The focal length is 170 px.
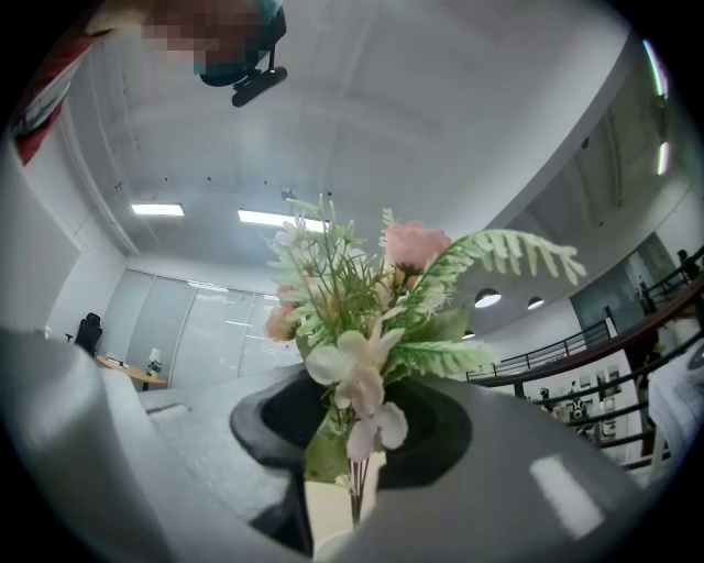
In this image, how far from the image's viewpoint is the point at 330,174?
2319 millimetres

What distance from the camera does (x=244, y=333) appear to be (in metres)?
2.251

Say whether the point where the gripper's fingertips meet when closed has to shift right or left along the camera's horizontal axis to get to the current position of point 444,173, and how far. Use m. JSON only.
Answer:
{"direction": "right", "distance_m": 1.151}

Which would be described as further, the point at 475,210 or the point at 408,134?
the point at 408,134

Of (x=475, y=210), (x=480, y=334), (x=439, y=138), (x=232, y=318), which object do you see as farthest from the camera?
(x=480, y=334)

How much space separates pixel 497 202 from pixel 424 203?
114.1 cm

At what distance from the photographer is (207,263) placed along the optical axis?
8.631 ft

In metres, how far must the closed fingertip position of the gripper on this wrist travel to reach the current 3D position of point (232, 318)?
2.984

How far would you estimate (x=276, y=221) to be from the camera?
196.9 cm

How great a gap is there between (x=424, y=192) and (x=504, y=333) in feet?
20.904

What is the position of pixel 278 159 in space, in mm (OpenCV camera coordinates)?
(-1125, -1821, 2055)

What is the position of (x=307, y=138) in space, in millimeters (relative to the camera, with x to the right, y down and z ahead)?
(-639, -1985, 1844)

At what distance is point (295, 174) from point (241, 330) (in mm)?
2599

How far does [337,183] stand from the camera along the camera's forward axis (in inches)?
96.19

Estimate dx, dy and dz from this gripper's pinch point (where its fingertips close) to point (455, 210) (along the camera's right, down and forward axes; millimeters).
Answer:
(1116, -810, 1444)

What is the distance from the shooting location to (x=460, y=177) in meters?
1.478

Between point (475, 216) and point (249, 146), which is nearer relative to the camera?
point (475, 216)

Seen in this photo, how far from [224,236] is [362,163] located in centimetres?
301.7

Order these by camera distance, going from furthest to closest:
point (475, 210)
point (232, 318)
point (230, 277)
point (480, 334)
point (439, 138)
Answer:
1. point (480, 334)
2. point (230, 277)
3. point (232, 318)
4. point (439, 138)
5. point (475, 210)

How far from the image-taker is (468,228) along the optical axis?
55.04 inches

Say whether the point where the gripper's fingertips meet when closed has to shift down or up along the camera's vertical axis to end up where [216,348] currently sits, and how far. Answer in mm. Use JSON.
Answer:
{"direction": "down", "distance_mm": 983}

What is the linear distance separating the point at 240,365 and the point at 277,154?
3172mm

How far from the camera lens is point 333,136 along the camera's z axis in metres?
1.857

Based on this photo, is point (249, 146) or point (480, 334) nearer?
point (249, 146)

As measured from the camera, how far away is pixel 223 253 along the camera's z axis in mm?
2806

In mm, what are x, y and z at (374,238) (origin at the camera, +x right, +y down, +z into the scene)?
(430, -863, 3292)

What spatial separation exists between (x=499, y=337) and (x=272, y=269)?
7862 millimetres
